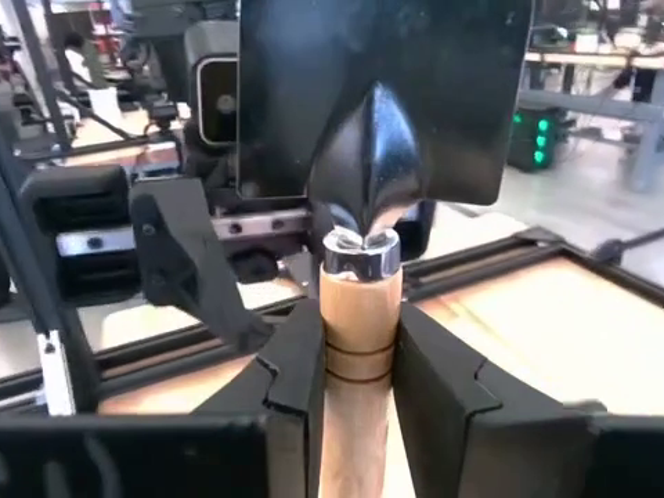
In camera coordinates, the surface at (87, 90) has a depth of 224 centimeters.
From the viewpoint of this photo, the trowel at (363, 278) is 9 centimeters away.
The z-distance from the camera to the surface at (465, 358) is 8 centimeters.
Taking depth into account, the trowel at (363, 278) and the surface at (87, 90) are 262 centimeters apart.
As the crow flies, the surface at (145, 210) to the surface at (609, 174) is 384 centimeters.
